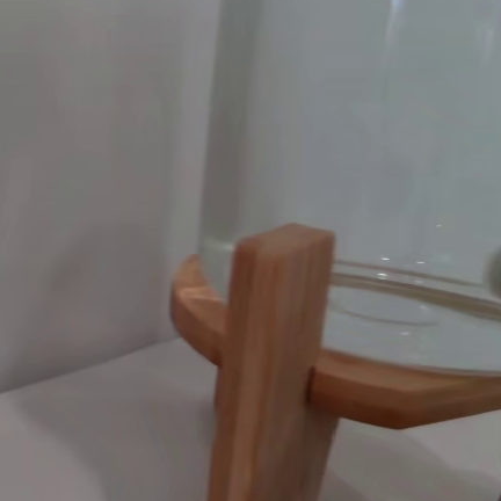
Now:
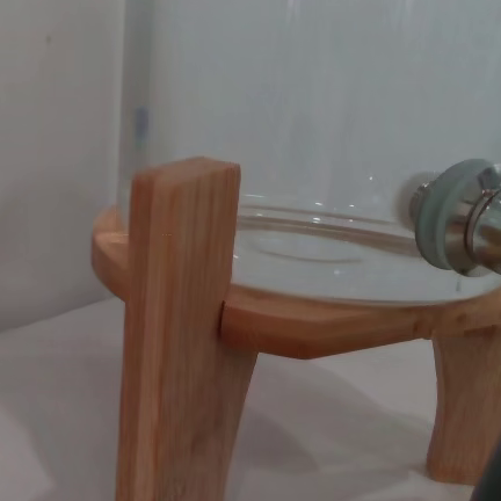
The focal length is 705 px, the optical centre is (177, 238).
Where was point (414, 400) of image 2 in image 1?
[482, 459]
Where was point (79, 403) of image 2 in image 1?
[145, 449]
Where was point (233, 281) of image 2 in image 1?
[322, 346]
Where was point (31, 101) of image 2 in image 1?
[102, 149]
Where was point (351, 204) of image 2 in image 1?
[440, 270]
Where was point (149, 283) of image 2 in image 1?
[247, 350]
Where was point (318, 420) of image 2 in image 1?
[385, 477]
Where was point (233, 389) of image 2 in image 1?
[318, 452]
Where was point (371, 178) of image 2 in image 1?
[461, 245]
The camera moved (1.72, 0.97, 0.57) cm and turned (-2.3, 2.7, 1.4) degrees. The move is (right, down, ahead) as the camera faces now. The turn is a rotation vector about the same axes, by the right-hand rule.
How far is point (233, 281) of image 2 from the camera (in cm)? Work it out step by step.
In image 1: (322, 346)
Lens distortion: small
With the camera's turn undone = (322, 346) rotated by (2.3, -2.7, -1.4) degrees = (289, 313)
Parallax in x = 289 − 233 = 56 px
Pixels from centre = 289 − 177 = 112 px
Depth = (focal length × move right − pixels from centre × move ahead) / parallax = (705 × 1.72 − 112 × 0.57) / 56 = (1212.6 − 63.84) / 56 = 1148.76 / 56 = 20.5 cm
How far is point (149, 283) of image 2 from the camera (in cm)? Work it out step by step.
In image 1: (247, 350)
Lens distortion: small
With the camera's turn undone = (247, 350) rotated by (2.3, -2.7, -1.4) degrees = (216, 319)
Parallax in x = 216 − 149 = 67 px
Pixels from centre = 216 − 177 = 39 px
Depth = (focal length × move right − pixels from centre × move ahead) / parallax = (705 × 1.72 − 39 × 0.57) / 67 = (1212.6 − 22.23) / 67 = 1190.37 / 67 = 17.8 cm
